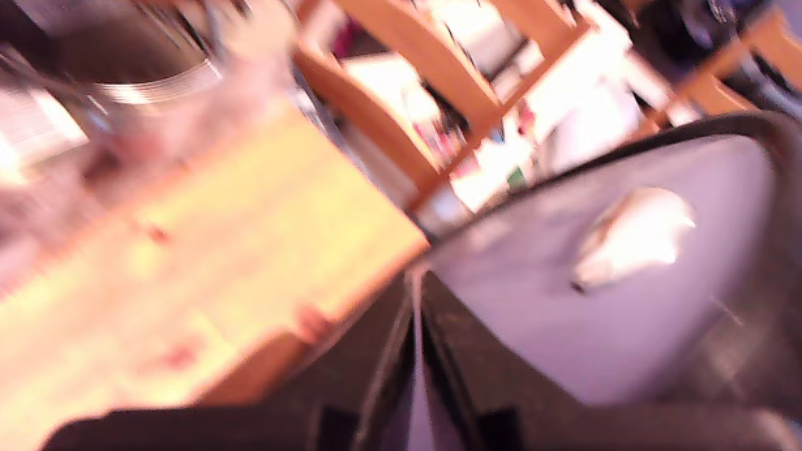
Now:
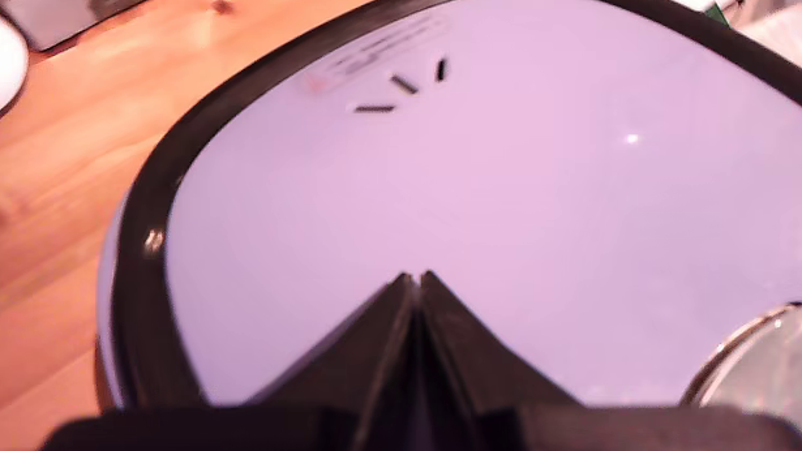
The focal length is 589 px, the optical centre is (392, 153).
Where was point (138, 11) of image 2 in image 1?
[77, 248]
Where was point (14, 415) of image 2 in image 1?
out of view
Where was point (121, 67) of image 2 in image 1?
[65, 311]
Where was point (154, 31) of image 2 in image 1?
[95, 269]
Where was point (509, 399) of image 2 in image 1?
on the gripper
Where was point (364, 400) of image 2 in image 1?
on the gripper
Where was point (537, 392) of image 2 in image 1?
on the gripper
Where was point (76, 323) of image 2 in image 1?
out of view
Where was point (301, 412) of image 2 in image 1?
on the gripper
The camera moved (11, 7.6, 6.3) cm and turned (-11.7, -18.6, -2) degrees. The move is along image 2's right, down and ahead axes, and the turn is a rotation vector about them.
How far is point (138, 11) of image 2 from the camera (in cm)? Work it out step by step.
Match in image 1: (77, 248)
Lens distortion: small
Corrected for the turn = (77, 248) rotated by (11.7, 18.6, 2) degrees = (295, 116)
Parallax in x = 295 - 138 = 157 px
Pixels from centre = 295 - 392 = -97 px
Depth = (focal length * move right - pixels from centre * move ahead) / parallax = (589 * 11 - (-97) * 6.3) / 157 = (6479 - (-611.1)) / 157 = 7090.1 / 157 = 45.2 cm
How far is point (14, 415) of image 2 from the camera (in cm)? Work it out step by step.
Match in image 1: out of view, so can't triangulate
Estimated depth ≈ 32.7 cm
